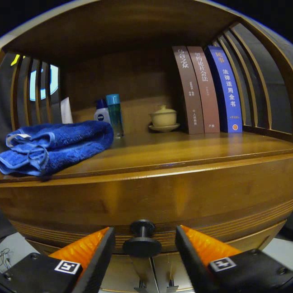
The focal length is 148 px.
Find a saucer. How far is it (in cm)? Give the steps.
Location: (164, 127)
Edge pixels: (150, 128), (177, 127)
Size in the image = √((177 − 150)² + (128 − 127)²) = 27 px
True size ≈ 7.0 cm
Depth = focal length × true size ÷ size in the image = 148 × 7.0 ÷ 27 = 38.4 cm
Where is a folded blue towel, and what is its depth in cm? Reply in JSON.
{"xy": [55, 147], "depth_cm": 16.6}
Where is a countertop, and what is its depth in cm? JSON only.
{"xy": [195, 149], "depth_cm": 17.4}
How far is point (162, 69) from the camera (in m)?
0.372
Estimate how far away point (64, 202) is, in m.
0.139
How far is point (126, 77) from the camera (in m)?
0.388
